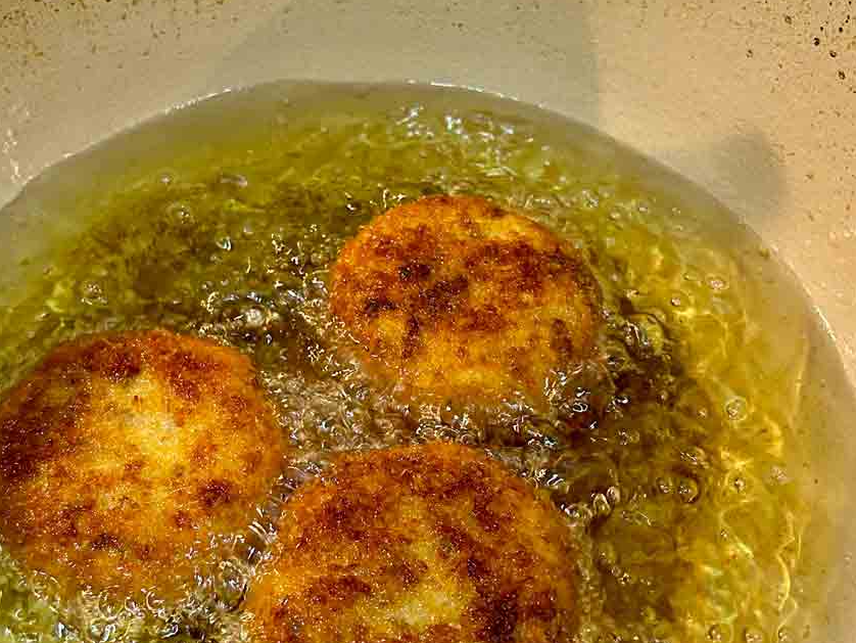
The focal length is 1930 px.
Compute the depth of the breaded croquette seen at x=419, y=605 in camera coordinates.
415 mm
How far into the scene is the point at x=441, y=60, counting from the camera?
552 mm
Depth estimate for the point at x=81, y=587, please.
431 mm
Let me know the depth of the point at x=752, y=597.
444 mm
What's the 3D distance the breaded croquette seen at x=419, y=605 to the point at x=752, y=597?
82 mm
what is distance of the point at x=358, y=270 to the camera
487 mm
